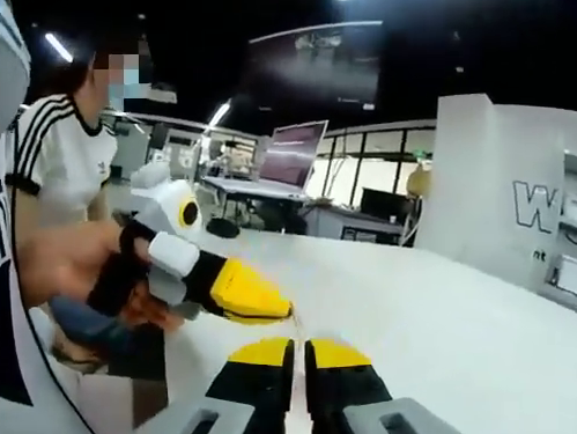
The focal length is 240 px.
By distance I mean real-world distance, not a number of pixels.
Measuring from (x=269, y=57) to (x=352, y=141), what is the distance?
175.65 inches

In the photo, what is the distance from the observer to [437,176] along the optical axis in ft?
8.184

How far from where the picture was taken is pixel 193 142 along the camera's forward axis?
5.791 m

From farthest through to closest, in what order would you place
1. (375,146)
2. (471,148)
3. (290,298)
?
1. (375,146)
2. (471,148)
3. (290,298)

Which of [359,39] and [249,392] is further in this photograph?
[359,39]

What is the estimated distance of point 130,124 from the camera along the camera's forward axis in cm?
464.7

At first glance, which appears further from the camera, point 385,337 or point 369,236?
point 369,236

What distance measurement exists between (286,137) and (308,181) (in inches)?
10.68

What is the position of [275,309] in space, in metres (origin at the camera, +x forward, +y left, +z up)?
(0.139, 0.008, -0.055)

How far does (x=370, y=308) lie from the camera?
1.113 feet

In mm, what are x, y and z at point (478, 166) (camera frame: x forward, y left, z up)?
(2058, -2074, 588)

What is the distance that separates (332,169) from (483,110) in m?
3.630

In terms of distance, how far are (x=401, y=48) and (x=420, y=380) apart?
10.152 ft

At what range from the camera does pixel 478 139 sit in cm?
204.8

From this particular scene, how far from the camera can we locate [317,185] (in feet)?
18.834

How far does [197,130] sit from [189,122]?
1.038ft

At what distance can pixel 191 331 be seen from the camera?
206 mm

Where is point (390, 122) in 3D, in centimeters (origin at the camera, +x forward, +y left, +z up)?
(406.4, -188.7, 179.3)

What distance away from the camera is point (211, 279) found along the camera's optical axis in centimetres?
14.0

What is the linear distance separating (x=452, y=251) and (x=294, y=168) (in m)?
2.360

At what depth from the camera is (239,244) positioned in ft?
1.801

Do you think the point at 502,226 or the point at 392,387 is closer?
the point at 392,387

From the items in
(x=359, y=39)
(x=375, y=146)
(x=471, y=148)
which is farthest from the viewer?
(x=375, y=146)
